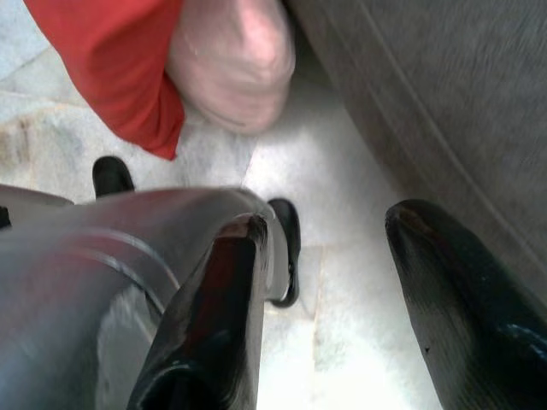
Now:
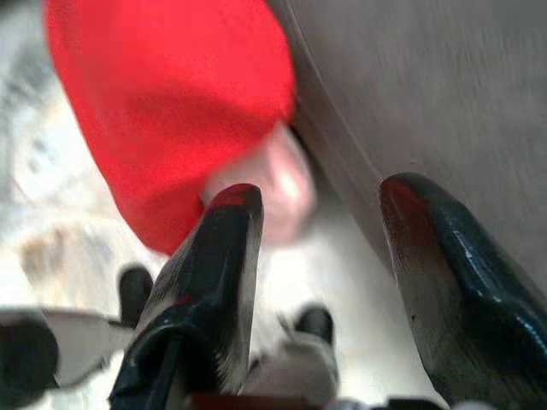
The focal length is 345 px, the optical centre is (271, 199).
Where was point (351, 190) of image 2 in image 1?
[332, 42]
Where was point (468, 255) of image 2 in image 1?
on the gripper
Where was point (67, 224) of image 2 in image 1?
[30, 112]
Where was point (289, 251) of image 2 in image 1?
[270, 144]
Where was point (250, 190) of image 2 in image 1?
on the gripper
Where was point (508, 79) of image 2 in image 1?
out of view
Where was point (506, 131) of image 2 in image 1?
out of view
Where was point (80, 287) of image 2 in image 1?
[52, 179]
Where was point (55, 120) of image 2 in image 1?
out of view
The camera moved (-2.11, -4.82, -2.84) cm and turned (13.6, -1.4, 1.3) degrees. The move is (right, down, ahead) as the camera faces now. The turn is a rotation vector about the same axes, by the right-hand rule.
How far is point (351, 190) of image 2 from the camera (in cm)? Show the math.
Match in image 1: (332, 42)
Lens distortion: small
Corrected for the turn = (332, 42) rotated by (-13.6, 1.4, -1.3) degrees = (333, 131)
Disparity in y = 131 - 190 = -59 px
Pixels from centre = 131 - 199 = -68 px
Depth = (focal length * move down - pixels from centre * move ahead) / disparity = (345 * (-4.82) - (-68) * (-2.84)) / (-59) = (-1662.9 - 193.12) / (-59) = -1856.02 / (-59) = 31.5 cm
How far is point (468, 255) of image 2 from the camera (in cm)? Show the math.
Match in image 1: it moves with the camera, so can't triangulate
Depth by eye ≈ 6.1 cm
